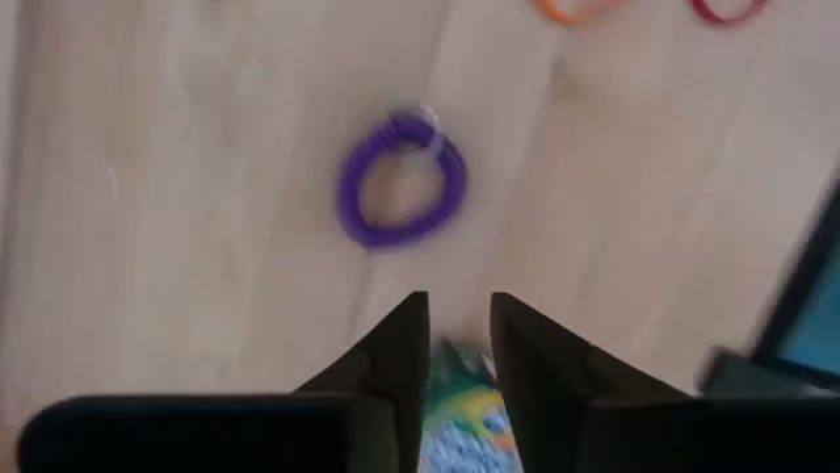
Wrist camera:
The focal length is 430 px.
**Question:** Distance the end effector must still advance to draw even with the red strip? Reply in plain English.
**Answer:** The approach depth from the fingertips to the red strip is about 9.2 cm.

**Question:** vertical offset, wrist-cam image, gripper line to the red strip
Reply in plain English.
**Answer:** The up/down offset of the red strip from the tool axis, in the gripper's frame, is 8.1 cm up.

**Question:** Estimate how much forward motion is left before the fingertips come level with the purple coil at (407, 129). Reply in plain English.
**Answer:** The approach depth from the fingertips to the purple coil is about 7.1 cm.

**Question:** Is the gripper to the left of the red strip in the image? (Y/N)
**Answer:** Y.

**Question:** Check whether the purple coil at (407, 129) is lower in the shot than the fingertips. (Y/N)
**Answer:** N.

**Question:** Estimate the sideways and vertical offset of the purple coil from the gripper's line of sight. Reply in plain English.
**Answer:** To line the gripper up with the purple coil, it should move 1.6 cm to the left and 4.0 cm up.

